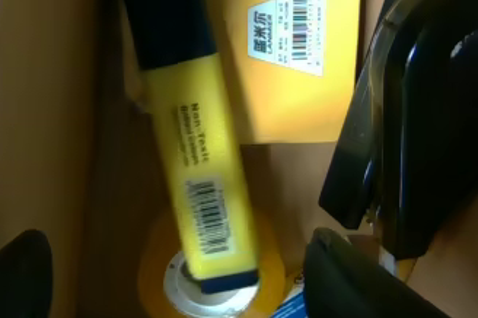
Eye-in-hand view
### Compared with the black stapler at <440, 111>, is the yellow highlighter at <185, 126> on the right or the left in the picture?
Left.

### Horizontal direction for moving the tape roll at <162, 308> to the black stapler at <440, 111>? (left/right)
Right.

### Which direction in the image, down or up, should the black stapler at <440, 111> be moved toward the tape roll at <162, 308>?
Down.

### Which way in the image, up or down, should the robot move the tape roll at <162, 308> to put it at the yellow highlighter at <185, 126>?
Up.

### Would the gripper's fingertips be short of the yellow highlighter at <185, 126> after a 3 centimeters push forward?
Yes.

